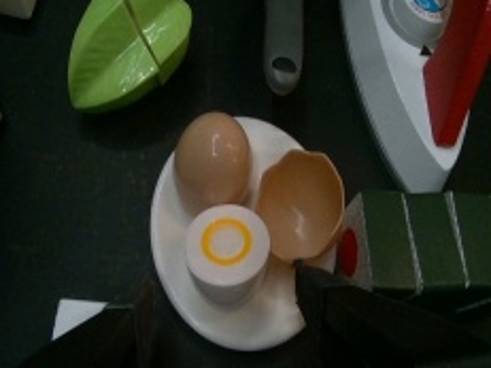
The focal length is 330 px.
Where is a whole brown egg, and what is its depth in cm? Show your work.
Pixel: (211, 156)
Edges: (175, 162), (249, 162)
Size in the image = 249 - 175 = 74 px
Real size ~ 3.7 cm
Distance from the camera = focal length * real size / size in the image = 330 * 3.7 / 74 = 16.5 cm
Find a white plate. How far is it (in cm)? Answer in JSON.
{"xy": [185, 311], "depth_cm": 16.4}
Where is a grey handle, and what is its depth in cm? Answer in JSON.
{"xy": [277, 45], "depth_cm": 17.5}
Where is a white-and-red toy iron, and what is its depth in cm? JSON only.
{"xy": [404, 24], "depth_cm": 20.4}
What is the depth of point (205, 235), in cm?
15.4
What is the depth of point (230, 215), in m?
0.158
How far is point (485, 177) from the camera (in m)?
0.210
